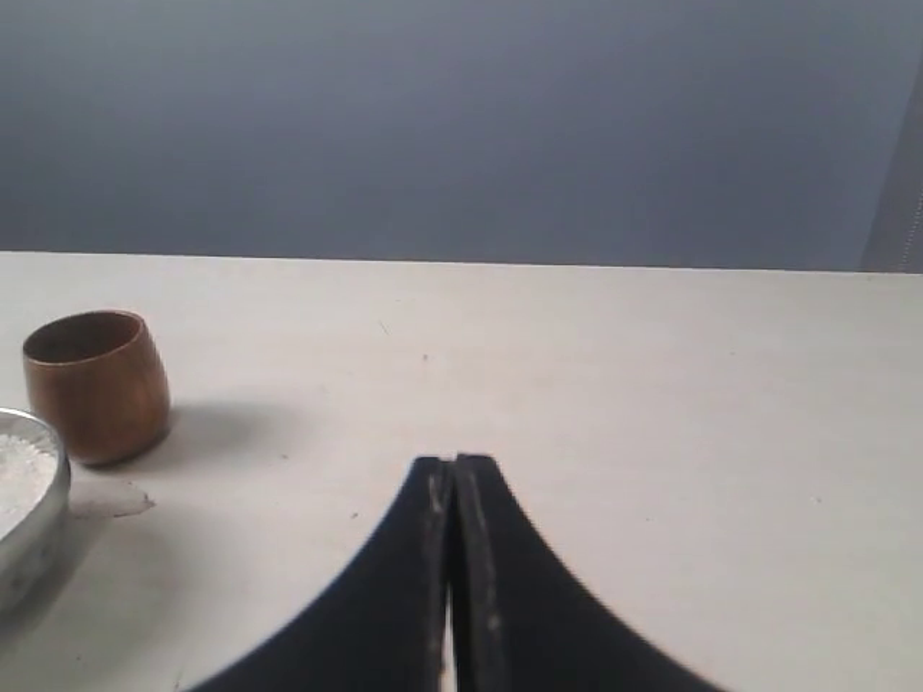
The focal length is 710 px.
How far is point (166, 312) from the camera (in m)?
0.612
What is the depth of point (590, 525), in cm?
38.5
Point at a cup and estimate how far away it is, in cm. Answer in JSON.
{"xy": [97, 385], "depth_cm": 39.9}
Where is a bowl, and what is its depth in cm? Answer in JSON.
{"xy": [36, 483], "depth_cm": 34.2}
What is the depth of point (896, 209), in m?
0.898
